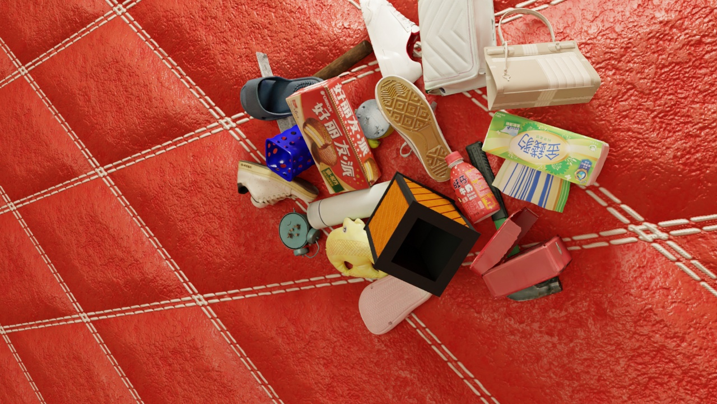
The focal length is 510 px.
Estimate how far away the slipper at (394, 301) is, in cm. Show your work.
Edges: (368, 329), (418, 287)
Actual size across the view: about 14.1 cm
Size in the image = sqrt((418 - 368)^2 + (329 - 287)^2) = 65 px
Depth = focal length * actual size / size in the image = 510 * 14.1 / 65 = 110.6 cm
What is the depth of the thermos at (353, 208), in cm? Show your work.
Edges: (306, 214), (384, 192)
Actual size across the view: about 17.8 cm
Size in the image = sqrt((384 - 306)^2 + (214 - 192)^2) = 81 px
Depth = focal length * actual size / size in the image = 510 * 17.8 / 81 = 112.1 cm
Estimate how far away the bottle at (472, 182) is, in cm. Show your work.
Edges: (450, 153), (486, 218)
Actual size across the view: about 14.1 cm
Size in the image = sqrt((486 - 450)^2 + (218 - 153)^2) = 74 px
Depth = focal length * actual size / size in the image = 510 * 14.1 / 74 = 97.2 cm
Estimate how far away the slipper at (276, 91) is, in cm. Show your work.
Edges: (248, 81), (322, 81)
Actual size across the view: about 16.8 cm
Size in the image = 322 - 248 = 74 px
Depth = focal length * actual size / size in the image = 510 * 16.8 / 74 = 115.8 cm
